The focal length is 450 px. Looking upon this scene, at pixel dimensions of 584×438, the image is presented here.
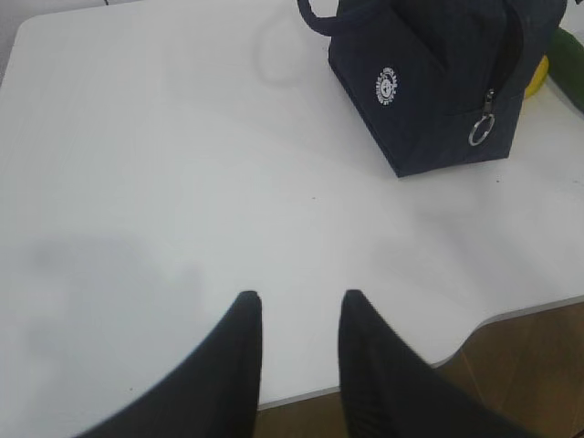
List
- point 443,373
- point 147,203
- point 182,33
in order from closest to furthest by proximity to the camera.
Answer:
point 443,373 → point 147,203 → point 182,33

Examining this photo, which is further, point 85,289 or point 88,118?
point 88,118

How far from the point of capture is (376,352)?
8.7 cm

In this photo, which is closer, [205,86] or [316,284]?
[316,284]

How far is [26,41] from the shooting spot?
652mm

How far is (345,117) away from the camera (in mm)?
529

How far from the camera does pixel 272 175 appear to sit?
1.566ft

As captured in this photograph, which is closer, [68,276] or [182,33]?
[68,276]

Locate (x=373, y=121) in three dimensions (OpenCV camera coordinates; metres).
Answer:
(0.089, -0.090, 0.491)

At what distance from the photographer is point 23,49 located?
0.64m

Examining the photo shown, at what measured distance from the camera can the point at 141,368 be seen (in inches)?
14.13

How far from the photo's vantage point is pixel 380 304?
384 millimetres

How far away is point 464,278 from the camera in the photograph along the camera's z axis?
396mm

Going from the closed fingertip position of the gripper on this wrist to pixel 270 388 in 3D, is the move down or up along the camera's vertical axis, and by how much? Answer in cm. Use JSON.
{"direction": "down", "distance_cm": 10.6}

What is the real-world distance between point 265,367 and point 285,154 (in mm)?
231

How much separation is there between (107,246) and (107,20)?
41.3 centimetres

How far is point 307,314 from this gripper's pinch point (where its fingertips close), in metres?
0.27

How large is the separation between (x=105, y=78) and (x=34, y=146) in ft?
0.44

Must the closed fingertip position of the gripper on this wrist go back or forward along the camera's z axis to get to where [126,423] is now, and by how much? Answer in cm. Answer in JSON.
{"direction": "back", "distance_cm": 5.6}

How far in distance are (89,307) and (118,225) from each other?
86 millimetres

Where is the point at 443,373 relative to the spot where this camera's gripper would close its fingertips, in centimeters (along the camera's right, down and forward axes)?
(11.5, 9.7, 23.4)

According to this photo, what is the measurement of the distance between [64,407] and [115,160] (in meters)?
0.26

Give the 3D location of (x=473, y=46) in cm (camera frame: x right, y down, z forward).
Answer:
(14.4, -12.5, 35.9)

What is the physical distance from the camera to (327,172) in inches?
18.81

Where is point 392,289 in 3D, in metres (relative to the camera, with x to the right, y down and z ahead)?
(0.088, 0.075, 0.392)

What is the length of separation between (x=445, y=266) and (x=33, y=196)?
418 mm

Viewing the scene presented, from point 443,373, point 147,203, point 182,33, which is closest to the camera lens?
point 443,373
